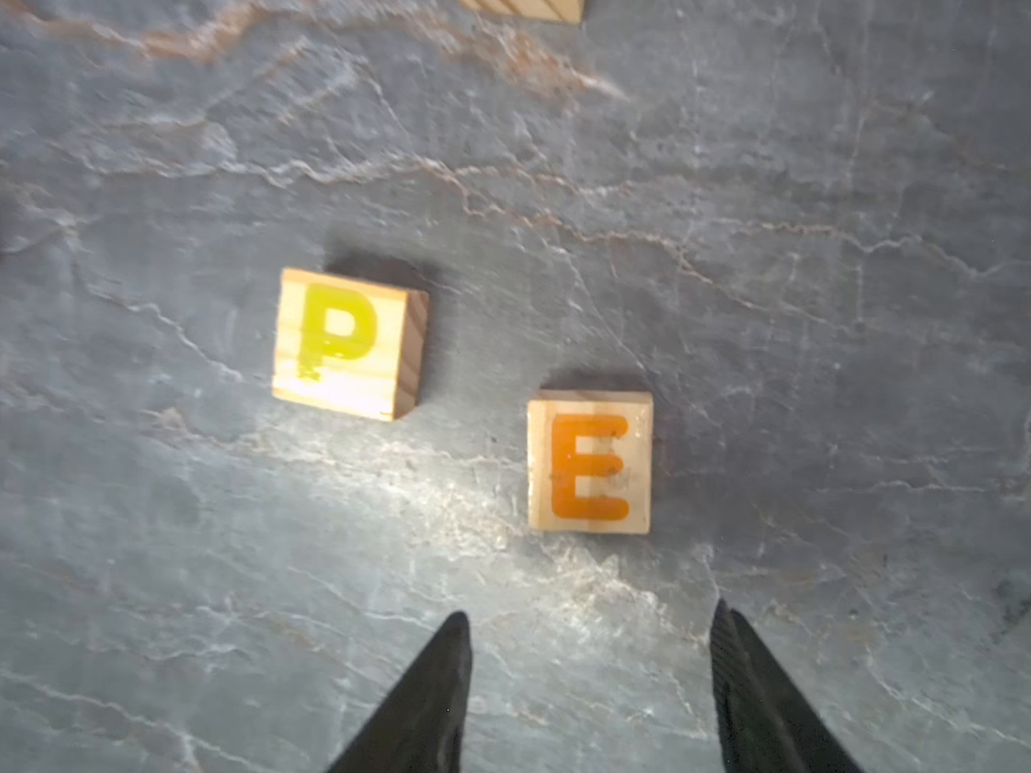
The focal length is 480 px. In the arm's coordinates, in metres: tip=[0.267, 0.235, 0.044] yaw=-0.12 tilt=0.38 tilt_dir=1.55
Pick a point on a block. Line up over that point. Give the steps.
Block: at (588, 428)
Going straight down, the gripper lands at: (594, 560)
Error right in the image ≈ -0.001 m
Error up in the image ≈ 0.037 m
Image right, in the arm's axes = (cos(yaw), sin(yaw)) = (cos(-0.12), sin(-0.12)) = (0.993, -0.120)
Image up, in the arm's axes = (-sin(yaw), cos(yaw)) = (0.120, 0.993)
Move = error right × image right + error up × image up = -0.001 × (0.993, -0.120) + 0.037 × (0.120, 0.993) = (0.003, 0.037) m
Goal = tip + move = (0.267, 0.235) + (0.003, 0.037) = (0.270, 0.272) m
Distance to move = √(0.003² + 0.037²) = 0.037 m
Lined up to begin with (within 0.02 m)? 0.037 ≥ 0.02, so no
